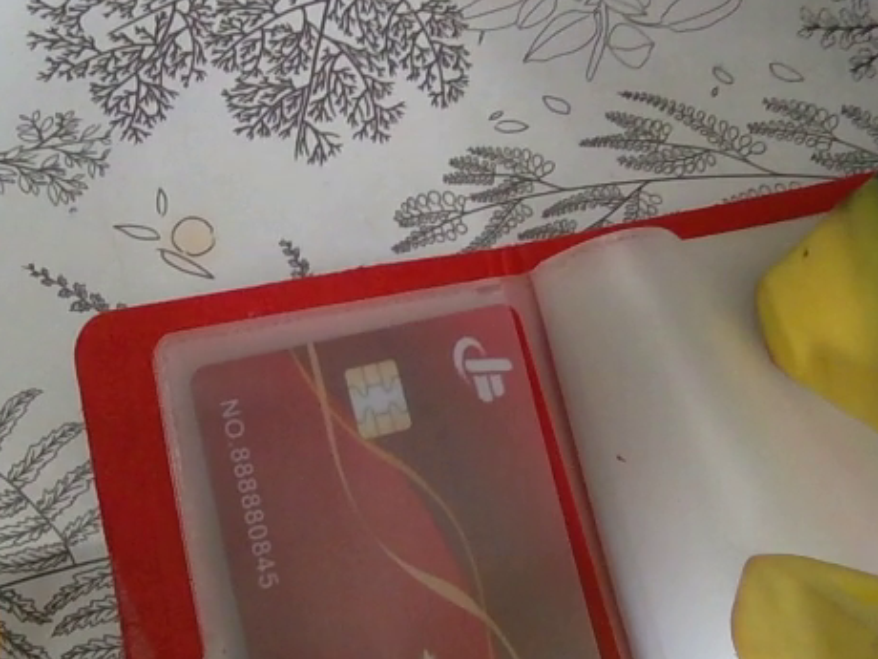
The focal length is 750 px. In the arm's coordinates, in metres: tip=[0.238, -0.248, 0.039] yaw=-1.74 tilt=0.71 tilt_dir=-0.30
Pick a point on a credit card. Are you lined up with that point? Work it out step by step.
Credit card: pixel (376, 461)
Spot straight below the gripper: (351, 590)
Error right in the image ≈ 0.004 m
Error up in the image ≈ 0.019 m
Image right, in the arm's axes = (cos(yaw), sin(yaw)) = (cos(-1.74), sin(-1.74)) = (-0.168, -0.986)
Image up, in the arm's axes = (-sin(yaw), cos(yaw)) = (0.986, -0.168)
Move = error right × image right + error up × image up = 0.004 × (-0.168, -0.986) + 0.019 × (0.986, -0.168) = (0.018, -0.007) m
New position = tip + move = (0.238, -0.248) + (0.018, -0.007) = (0.256, -0.255) m
Distance to move = √(0.018² + (-0.007)²) = 0.019 m
Lined up (within 0.02 m)? 0.019 < 0.02, so yes
